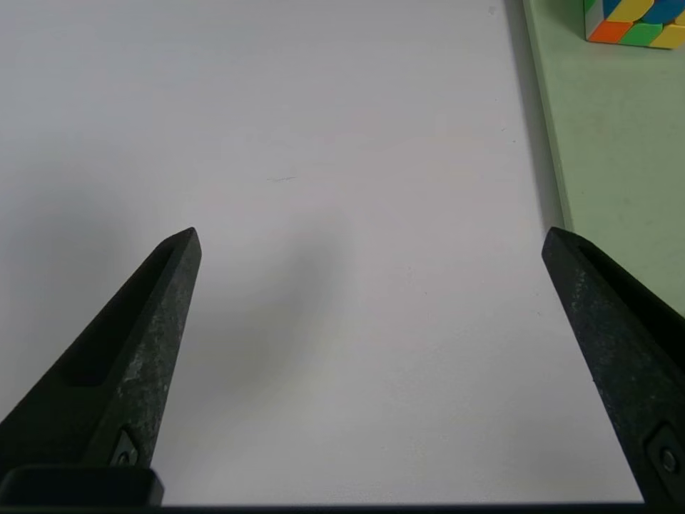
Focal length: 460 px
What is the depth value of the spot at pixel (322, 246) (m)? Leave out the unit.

0.245

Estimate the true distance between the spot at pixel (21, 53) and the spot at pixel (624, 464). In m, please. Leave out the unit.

0.396

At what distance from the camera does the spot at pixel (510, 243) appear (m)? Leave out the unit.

0.251

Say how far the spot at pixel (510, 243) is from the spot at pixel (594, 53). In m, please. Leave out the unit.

0.134

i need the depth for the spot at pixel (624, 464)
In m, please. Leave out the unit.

0.228

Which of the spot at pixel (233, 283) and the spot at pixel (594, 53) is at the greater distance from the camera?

spot at pixel (594, 53)

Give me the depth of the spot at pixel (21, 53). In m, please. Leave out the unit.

0.262

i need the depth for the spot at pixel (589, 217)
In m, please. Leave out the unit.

0.255

